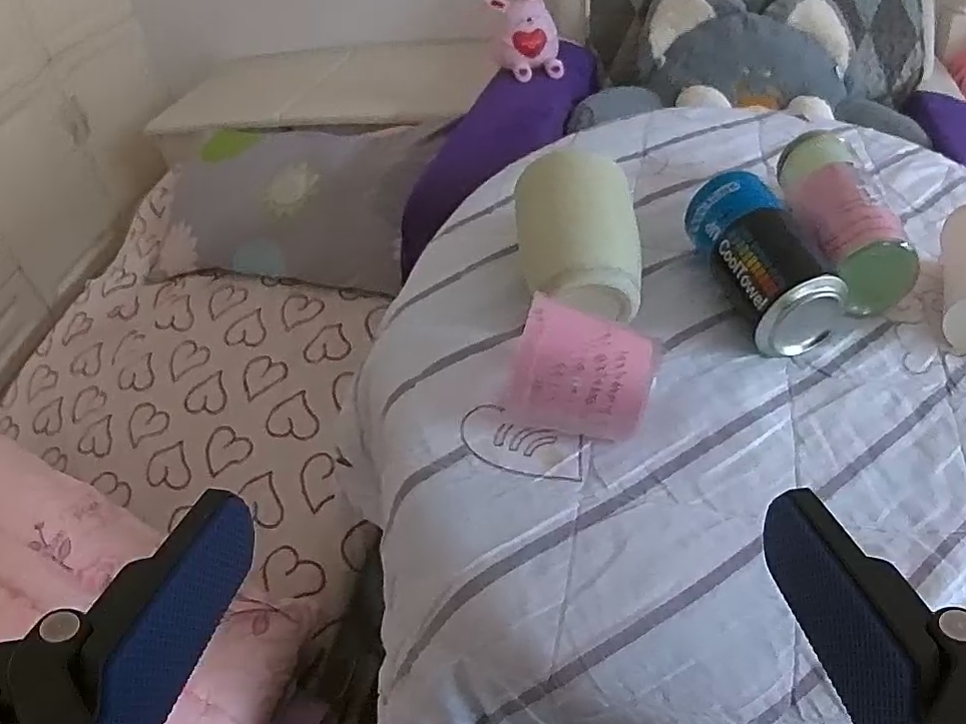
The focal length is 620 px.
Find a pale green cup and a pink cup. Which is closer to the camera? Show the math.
Pale green cup: pixel (579, 234), depth: about 34.9 cm
Pink cup: pixel (584, 380), depth: about 28.8 cm
Depths: 28.8 < 34.9
Closer: pink cup
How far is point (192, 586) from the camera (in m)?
0.082
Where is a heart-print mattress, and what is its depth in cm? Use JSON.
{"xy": [188, 359], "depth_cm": 101.5}
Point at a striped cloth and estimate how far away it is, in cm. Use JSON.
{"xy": [719, 560], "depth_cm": 26.0}
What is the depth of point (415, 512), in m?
0.310
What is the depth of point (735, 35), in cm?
91.7
